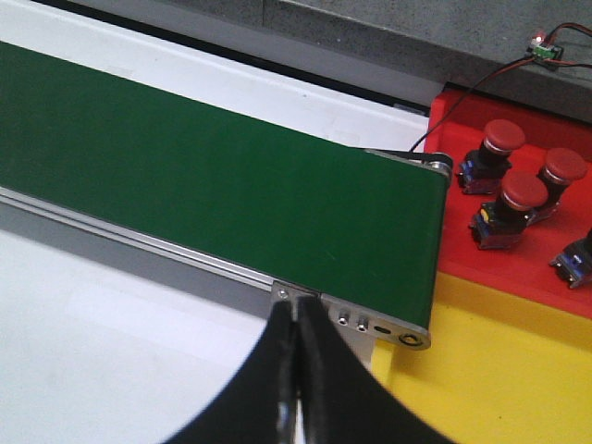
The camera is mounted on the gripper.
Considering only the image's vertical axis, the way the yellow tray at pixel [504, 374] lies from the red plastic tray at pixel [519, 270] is down.
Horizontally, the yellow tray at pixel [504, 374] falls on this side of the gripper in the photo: right
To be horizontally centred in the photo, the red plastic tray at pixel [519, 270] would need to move left.
